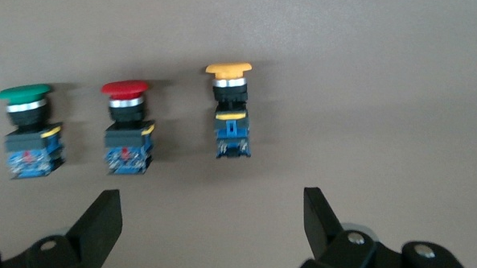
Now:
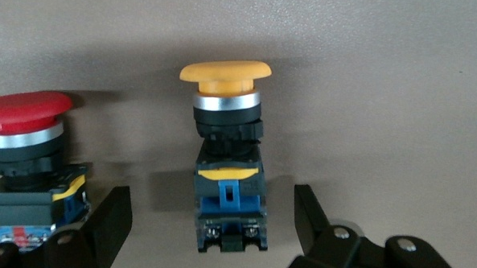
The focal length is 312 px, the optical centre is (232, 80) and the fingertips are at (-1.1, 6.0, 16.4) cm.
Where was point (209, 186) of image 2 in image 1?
[221, 123]
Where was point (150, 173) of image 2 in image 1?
[188, 125]
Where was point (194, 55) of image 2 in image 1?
[211, 60]
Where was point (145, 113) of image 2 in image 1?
[185, 91]
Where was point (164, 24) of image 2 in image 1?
[195, 43]
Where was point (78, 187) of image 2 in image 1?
[151, 130]
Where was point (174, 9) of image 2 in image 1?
[200, 35]
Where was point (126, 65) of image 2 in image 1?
[175, 66]
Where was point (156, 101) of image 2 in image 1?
[191, 85]
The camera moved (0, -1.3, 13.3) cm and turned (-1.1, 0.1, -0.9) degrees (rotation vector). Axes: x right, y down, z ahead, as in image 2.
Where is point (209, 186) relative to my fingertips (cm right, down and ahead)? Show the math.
Same point in image 1: (221, 123)
Lens distortion: small
Corrected for the turn = (221, 123) rotated by (1.1, -0.1, 0.9) degrees = (220, 117)
Parallax in y = 117 − 186 = -69 px
Pixels from centre = 117 − 80 = 37 px
Depth = (focal length × move down − pixels from centre × move ahead) ÷ parallax = (312 × (-1.3) − 37 × 13.3) ÷ (-69) = (-405.6 − 492.1) ÷ (-69) = -897.7 ÷ (-69) = 13.0 cm
Right of the camera = (x − centre x) × depth ÷ focal length = (209 − 232) × 13.0 ÷ 312 = -1.0 cm
Down from the camera = (y − centre y) × depth ÷ focal length = (186 − 80) × 13.0 ÷ 312 = 4.4 cm
From the fingertips = (right, down, depth) − fingertips = (-1.0, 4.4, 13.0) − (-1.1, 6.0, 16.4) = (0.1, -1.6, -3.4) cm
Between the fingers? no
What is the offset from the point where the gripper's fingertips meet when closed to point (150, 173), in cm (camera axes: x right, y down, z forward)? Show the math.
Same point in image 1: (188, 125)
Lens distortion: small
Corrected for the turn = (188, 125) rotated by (1.1, -0.1, 0.9) degrees = (187, 118)
Parallax in y = 118 − 173 = -55 px
Pixels from centre = 118 − 80 = 38 px
Depth = (focal length × move down − pixels from centre × move ahead) ÷ parallax = (312 × (-1.3) − 38 × 13.3) ÷ (-55) = (-405.6 − 505.4) ÷ (-55) = -911 ÷ (-55) = 16.6 cm
Right of the camera = (x − centre x) × depth ÷ focal length = (150 − 232) × 16.6 ÷ 312 = -4.4 cm
Down from the camera = (y − centre y) × depth ÷ focal length = (173 − 80) × 16.6 ÷ 312 = 4.9 cm
From the fingertips = (right, down, depth) − fingertips = (-4.4, 4.9, 16.6) − (-1.1, 6.0, 16.4) = (-3.3, -1.1, 0.2) cm
Between the fingers? maybe
